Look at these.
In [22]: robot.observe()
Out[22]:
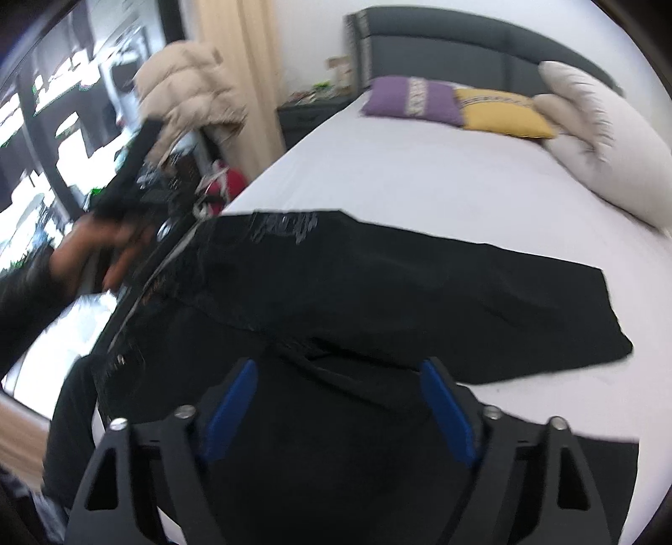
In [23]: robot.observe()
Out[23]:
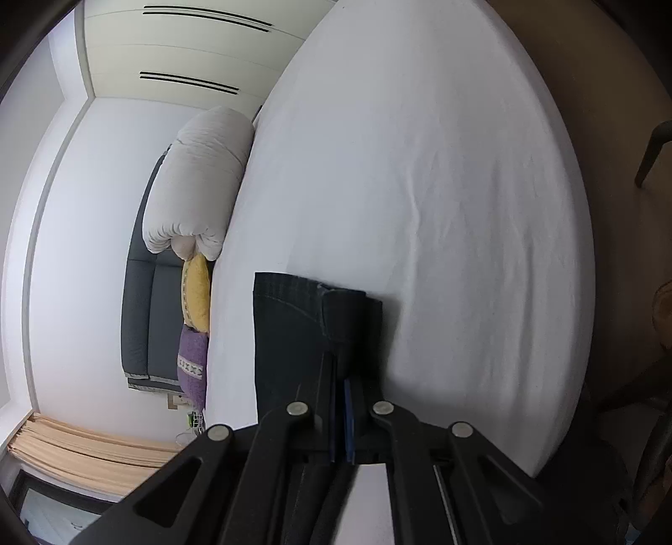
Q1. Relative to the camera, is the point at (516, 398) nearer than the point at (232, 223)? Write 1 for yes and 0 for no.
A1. 1

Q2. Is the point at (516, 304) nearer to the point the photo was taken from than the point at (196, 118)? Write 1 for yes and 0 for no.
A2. 1

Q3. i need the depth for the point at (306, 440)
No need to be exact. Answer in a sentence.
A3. As far as I can tell, the point at (306, 440) is 69 mm from the camera.

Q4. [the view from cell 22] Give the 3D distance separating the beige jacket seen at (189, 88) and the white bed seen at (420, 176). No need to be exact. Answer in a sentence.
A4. The distance from the beige jacket seen at (189, 88) to the white bed seen at (420, 176) is 1032 mm.

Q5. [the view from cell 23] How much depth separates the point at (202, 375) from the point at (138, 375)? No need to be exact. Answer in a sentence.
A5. Taking the point at (202, 375) as the reference, the point at (138, 375) is farther away by 381 mm.

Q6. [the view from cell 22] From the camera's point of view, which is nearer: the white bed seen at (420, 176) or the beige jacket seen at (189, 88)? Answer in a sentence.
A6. Comparing how far the white bed seen at (420, 176) and the beige jacket seen at (189, 88) are from the camera, the nearer is the white bed.

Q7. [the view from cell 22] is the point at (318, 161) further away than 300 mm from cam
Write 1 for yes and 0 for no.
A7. 1

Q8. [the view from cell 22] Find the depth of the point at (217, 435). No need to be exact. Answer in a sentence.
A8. The point at (217, 435) is at a depth of 69 mm.

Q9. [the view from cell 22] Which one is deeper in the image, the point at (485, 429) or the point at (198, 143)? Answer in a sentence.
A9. Looking at the point at (198, 143) and the point at (485, 429), the one further back is the point at (198, 143).

